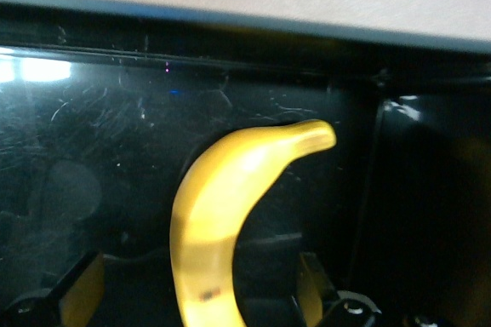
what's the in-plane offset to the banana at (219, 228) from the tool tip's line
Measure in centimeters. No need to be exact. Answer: Roughly 1 cm to the right and 2 cm up.
